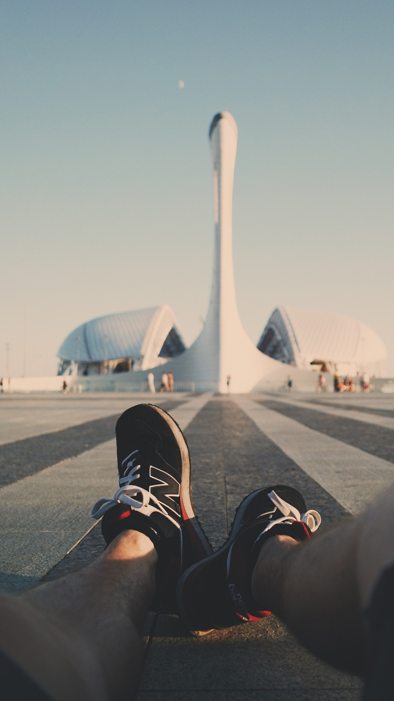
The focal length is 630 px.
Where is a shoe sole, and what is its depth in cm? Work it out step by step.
Position in the image: (186, 491)
Edge pixels: (164, 409), (203, 556)
Size in the image = sqrt((203 - 164)^2 + (556 - 409)^2) = 152 px
Physical size: about 21.0 cm
Depth = focal length * physical size / size in the image = 630 * 21.0 / 152 = 87.0 cm
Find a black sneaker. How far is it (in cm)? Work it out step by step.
Position in the image: (155, 496)
Edge pixels: (139, 405), (175, 611)
Size in the image = sqrt((175 - 139)^2 + (611 - 405)^2) = 209 px
Physical size: about 28.7 cm
Depth = focal length * physical size / size in the image = 630 * 28.7 / 209 = 86.5 cm
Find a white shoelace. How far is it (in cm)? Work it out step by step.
Position in the image: (131, 494)
Edge pixels: (99, 499), (179, 524)
Size in the image = sqrt((179 - 99)^2 + (524 - 499)^2) = 84 px
Physical size: about 11.4 cm
Depth = focal length * physical size / size in the image = 630 * 11.4 / 84 = 85.5 cm
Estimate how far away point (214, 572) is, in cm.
83.7
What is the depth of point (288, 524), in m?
0.841
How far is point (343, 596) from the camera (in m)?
0.779
